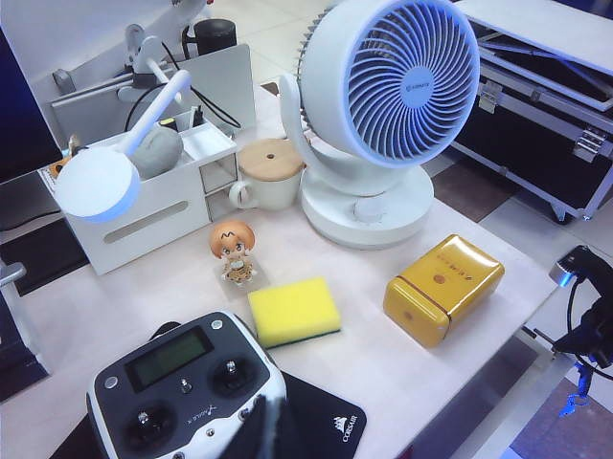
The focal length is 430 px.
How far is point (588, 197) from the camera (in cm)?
163.2
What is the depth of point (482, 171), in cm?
205.0
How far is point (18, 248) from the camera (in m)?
0.64
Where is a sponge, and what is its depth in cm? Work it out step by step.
Pixel: (294, 312)
Edges: (254, 321), (334, 301)
Size in the image = sqrt((334 - 254)^2 + (321 - 301)^2) = 82 px
Physical size: about 10.1 cm
Distance = focal length * physical size / size in the image = 430 * 10.1 / 82 = 53.0 cm
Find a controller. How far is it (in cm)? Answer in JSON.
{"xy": [182, 382], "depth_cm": 43.8}
